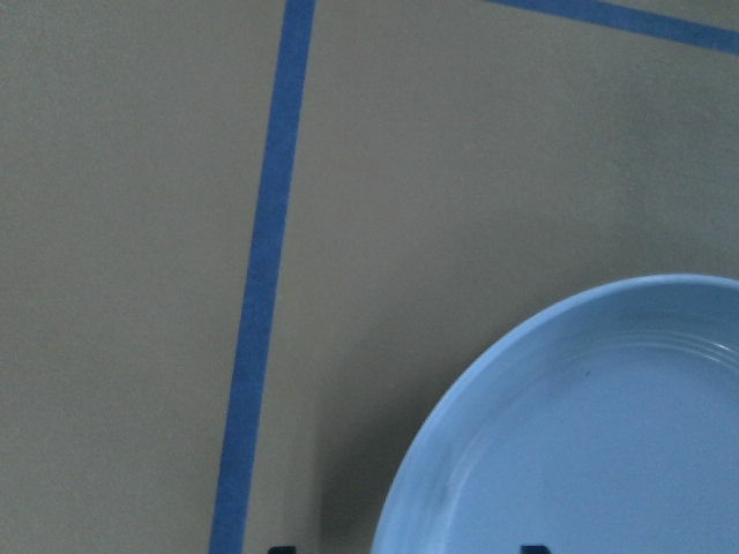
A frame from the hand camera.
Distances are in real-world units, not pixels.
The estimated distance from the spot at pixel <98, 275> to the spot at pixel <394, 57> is 122 mm.
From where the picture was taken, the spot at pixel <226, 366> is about 170 mm away.
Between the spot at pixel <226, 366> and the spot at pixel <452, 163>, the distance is 102 mm.
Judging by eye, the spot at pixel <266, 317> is 173 mm from the camera.
